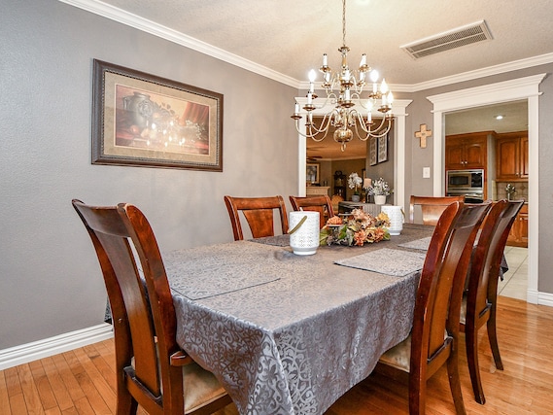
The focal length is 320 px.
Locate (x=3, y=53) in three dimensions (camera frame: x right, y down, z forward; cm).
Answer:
(-158, -89, 195)

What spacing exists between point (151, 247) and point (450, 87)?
384 centimetres

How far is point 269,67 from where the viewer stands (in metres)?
3.35

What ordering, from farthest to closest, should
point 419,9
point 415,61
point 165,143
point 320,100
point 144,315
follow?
point 320,100 → point 415,61 → point 165,143 → point 419,9 → point 144,315

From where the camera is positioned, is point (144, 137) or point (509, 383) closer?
point (509, 383)

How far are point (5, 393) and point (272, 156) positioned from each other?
2.72m

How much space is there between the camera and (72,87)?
7.18 feet

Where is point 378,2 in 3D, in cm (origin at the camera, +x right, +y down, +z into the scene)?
(68, -137, 214)

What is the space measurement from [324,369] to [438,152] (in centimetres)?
353

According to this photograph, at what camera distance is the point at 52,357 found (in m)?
2.13

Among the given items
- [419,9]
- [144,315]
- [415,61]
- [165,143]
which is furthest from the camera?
[415,61]

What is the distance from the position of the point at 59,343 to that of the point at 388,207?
2313 mm

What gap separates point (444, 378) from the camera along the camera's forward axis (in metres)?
1.77

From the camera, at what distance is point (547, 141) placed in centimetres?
294

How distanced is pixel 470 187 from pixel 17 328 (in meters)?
6.73

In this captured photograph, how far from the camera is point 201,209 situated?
9.57ft

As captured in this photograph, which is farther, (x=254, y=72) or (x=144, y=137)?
(x=254, y=72)

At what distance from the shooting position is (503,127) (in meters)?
5.88

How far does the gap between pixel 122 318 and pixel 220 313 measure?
0.54m

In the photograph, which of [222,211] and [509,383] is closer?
[509,383]

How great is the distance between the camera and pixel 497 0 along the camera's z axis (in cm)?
208

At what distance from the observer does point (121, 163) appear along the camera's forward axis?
7.91 ft

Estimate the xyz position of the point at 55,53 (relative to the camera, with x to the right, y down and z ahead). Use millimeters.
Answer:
(-1399, -975, 2120)
